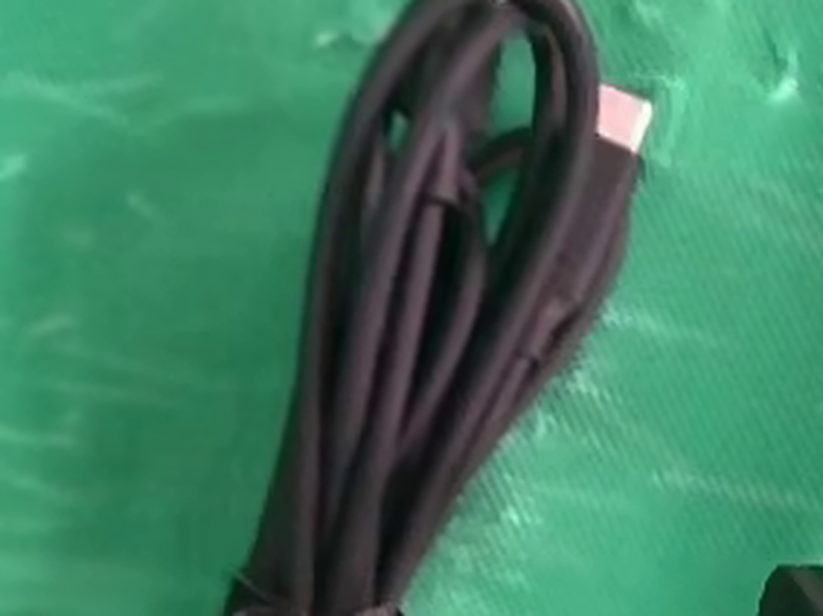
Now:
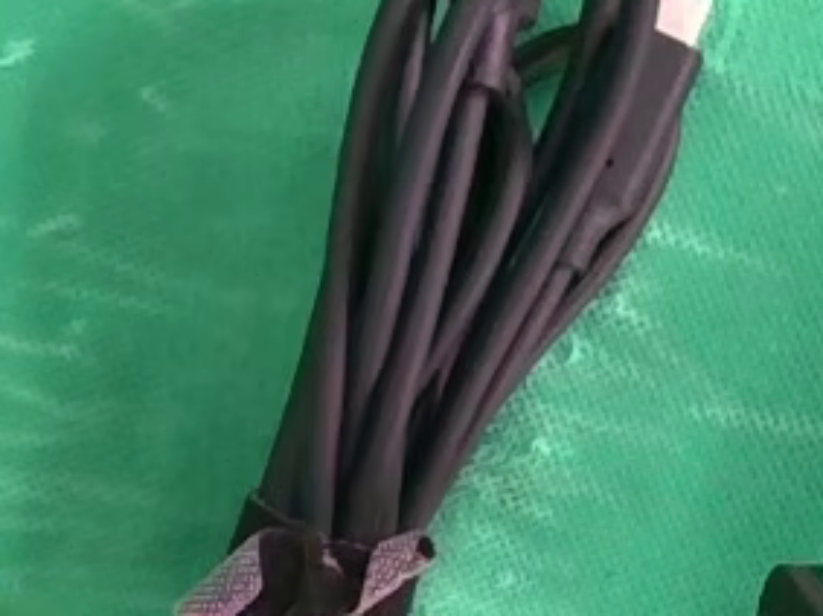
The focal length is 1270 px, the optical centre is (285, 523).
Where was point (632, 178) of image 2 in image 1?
[582, 274]
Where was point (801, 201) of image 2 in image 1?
[748, 282]
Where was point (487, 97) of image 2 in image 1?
[442, 206]
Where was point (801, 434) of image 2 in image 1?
[756, 497]
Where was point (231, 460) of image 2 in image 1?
[221, 537]
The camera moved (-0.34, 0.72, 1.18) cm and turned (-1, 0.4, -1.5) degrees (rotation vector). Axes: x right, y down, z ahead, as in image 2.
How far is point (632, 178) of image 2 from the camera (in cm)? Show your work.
Same point in image 1: (582, 274)
Lens distortion: small
Without the rotation = (582, 274) rotated by (1, -0.4, 1.5) degrees = (580, 259)
Shift in y = 259 − 178 = 81 px
Pixels from centre = 259 − 523 = -264 px
Depth = (focal length × move down − pixels from centre × move ahead) ÷ shift = (1270 × 0.72 − (-264) × 1.18) ÷ 81 = (914.4 − (-311.52)) ÷ 81 = 1225.92 ÷ 81 = 15.1 cm
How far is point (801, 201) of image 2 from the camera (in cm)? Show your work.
Same point in image 1: (748, 282)
Lens distortion: small
Without the rotation = (748, 282) rotated by (1, -0.4, 1.5) degrees = (746, 272)
Shift in y = 272 − 201 = 71 px
Pixels from centre = 272 − 523 = -251 px
Depth = (focal length × move down − pixels from centre × move ahead) ÷ shift = (1270 × 0.72 − (-251) × 1.18) ÷ 71 = (914.4 − (-296.18)) ÷ 71 = 1210.58 ÷ 71 = 17.1 cm
